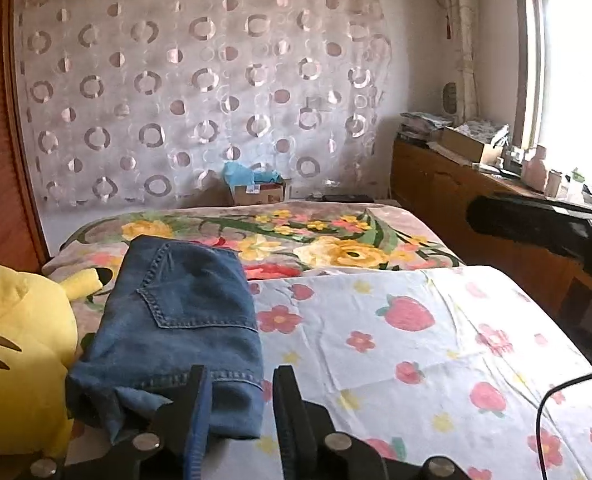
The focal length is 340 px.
What's the z-distance of the spot at x=351, y=156 from the camera? -> The depth is 2.20 meters.
Camera distance of the spot at x=252, y=236? -> 1.25 meters or so.
Can you tell if the spot at x=241, y=414 is closer to the camera than the spot at x=331, y=177? -> Yes.
What distance separates the spot at x=331, y=177 from the spot at x=445, y=419? -> That's roughly 2.02 meters.
What's the distance from my viewpoint to the spot at x=445, y=419? -> The depth is 0.29 meters.
Work out how far the spot at x=70, y=448 is from the camera's viewpoint. -> Somewhere near 0.21 meters.
Find the distance between the spot at x=70, y=448 and the spot at x=351, y=156. -> approx 2.20 meters
the depth at the spot at x=172, y=122? -> The camera is 1.81 meters from the spot at x=172, y=122.
